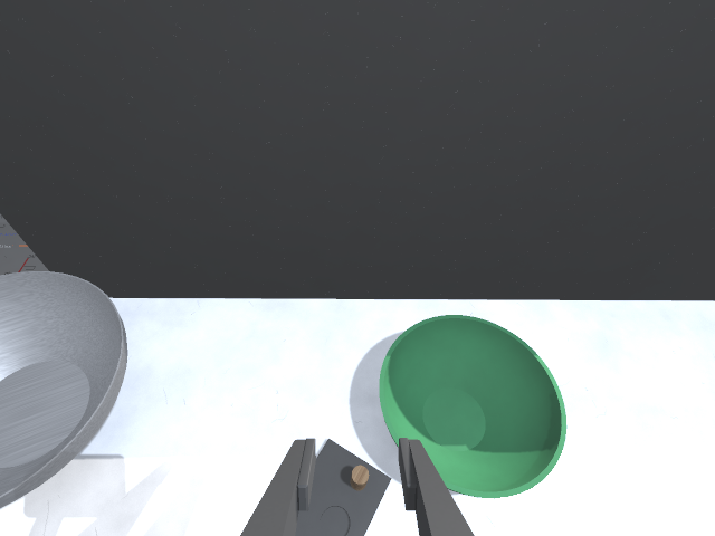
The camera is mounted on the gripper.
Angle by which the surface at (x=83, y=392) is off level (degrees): 0 deg
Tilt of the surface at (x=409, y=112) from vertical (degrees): 0 deg
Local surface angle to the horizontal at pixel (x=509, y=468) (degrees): 53 deg
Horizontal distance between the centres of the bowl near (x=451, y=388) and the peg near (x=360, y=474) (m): 0.118 meters
